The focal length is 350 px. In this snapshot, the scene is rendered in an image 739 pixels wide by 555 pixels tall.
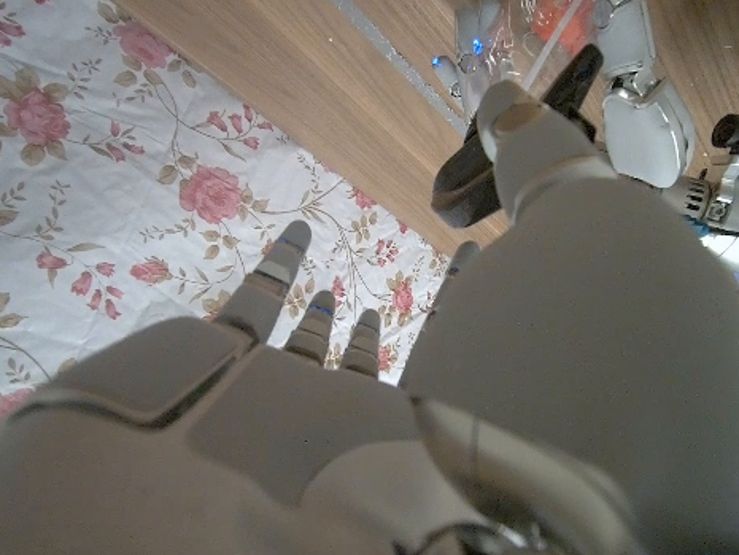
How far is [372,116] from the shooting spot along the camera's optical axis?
49.0cm

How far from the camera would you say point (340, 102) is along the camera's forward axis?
1.600ft

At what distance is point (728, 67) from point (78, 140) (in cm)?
68.7

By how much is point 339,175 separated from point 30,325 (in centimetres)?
46.1

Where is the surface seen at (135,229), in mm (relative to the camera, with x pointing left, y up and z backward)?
(307, 58, -491)

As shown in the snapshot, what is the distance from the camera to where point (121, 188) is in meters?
0.485

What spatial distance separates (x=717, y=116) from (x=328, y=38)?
0.401 meters

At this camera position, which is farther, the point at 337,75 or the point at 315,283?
the point at 315,283

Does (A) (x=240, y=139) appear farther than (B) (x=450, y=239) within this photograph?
No

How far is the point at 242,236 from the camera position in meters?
0.567

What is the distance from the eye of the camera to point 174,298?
1.697 feet

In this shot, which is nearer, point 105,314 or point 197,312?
point 105,314

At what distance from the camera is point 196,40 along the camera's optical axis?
484mm

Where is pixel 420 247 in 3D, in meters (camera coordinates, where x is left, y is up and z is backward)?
(-0.113, 0.060, -0.762)

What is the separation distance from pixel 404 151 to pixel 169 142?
331 mm

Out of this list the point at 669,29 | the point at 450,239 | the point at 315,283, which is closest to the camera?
the point at 669,29

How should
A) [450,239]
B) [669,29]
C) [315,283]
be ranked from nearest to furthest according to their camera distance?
[669,29]
[315,283]
[450,239]

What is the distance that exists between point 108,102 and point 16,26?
0.328 ft

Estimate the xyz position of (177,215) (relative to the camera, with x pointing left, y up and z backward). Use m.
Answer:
(0.268, 0.080, -0.517)

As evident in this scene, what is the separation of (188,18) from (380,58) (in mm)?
246

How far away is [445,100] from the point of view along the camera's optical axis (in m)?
0.422

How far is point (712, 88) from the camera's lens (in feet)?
0.993

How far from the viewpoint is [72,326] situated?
17.99 inches
